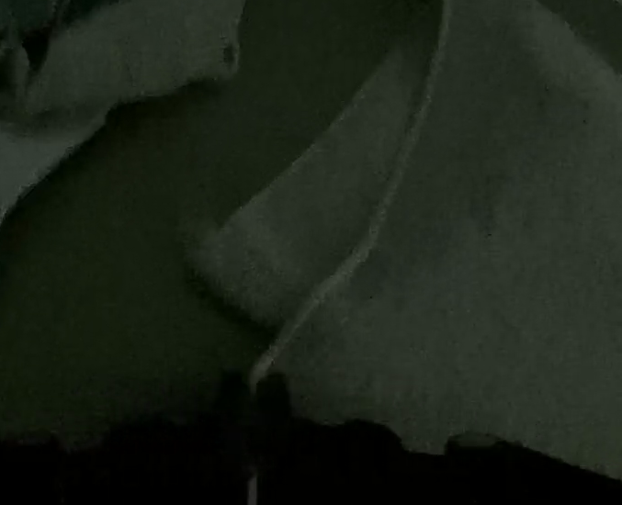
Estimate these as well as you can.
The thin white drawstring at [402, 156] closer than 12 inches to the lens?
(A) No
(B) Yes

(B)

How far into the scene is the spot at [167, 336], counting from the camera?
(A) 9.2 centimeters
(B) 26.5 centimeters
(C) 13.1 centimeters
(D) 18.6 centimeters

(D)

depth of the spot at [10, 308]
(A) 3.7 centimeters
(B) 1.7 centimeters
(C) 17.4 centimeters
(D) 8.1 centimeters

(C)

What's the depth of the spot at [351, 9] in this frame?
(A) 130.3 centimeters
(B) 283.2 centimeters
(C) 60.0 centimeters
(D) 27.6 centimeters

(D)

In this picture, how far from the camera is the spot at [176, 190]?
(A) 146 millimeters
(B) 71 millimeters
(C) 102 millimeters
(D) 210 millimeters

(D)

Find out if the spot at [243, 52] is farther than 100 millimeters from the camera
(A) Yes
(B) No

(A)

